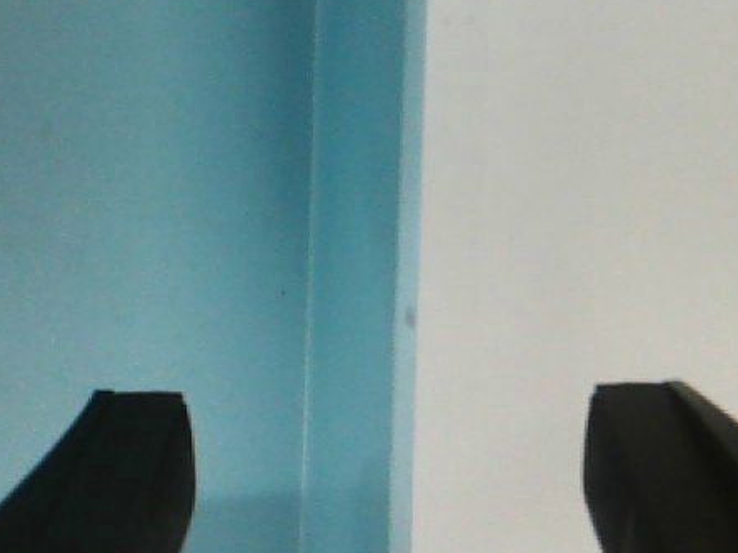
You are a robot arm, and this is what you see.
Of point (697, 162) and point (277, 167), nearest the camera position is point (277, 167).
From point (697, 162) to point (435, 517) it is 15.2 cm.
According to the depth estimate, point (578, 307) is 28.2 cm from the camera.
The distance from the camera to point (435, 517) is 28.2 cm.
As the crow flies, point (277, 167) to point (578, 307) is 11.3 cm.
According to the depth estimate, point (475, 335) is 27.8 cm from the camera.
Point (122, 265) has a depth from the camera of 24.3 cm.
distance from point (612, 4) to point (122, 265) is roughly 18.3 cm
